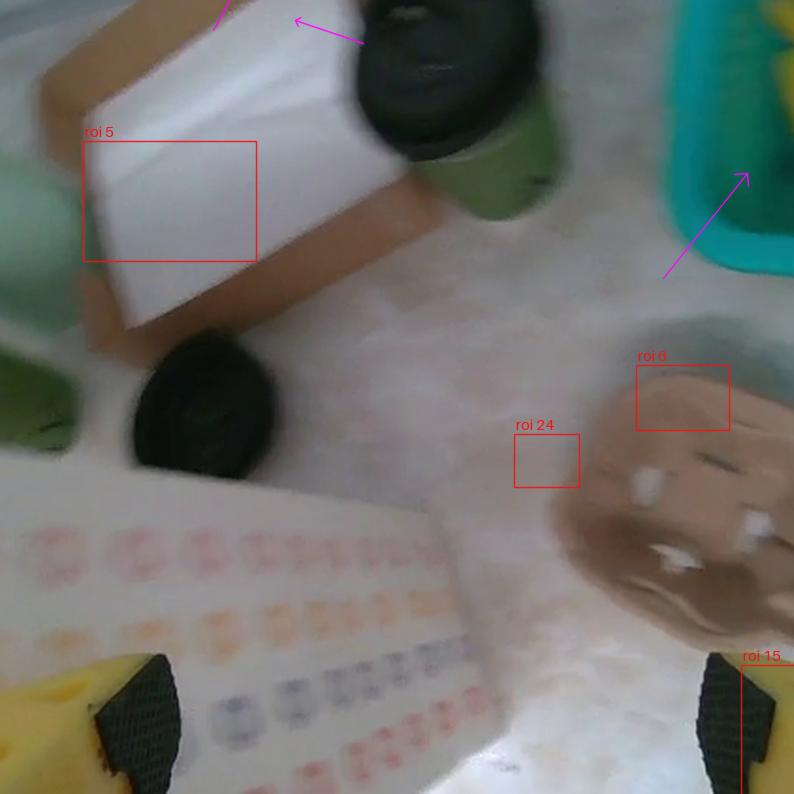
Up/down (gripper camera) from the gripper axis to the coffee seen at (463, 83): Up
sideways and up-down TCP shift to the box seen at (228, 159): Left by 5 in / up by 1 in
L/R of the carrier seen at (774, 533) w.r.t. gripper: Right
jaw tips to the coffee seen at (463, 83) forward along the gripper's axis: 9 in
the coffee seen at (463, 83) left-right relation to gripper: Right
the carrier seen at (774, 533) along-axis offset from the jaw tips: 8 in
